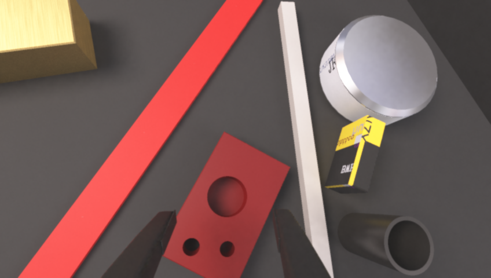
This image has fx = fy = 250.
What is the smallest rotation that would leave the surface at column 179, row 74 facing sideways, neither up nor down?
90°
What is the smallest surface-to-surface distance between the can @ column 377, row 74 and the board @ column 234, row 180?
0.07 metres
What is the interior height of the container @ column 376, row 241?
0.05 metres
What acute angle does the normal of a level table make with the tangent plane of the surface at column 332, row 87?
0°
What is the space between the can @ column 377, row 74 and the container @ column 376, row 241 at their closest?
0.07 metres
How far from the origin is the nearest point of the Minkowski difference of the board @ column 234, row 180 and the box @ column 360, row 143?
0.03 metres
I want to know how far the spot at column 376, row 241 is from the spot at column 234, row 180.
0.10 metres
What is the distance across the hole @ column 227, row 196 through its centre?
0.03 metres
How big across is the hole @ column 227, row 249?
0.01 metres
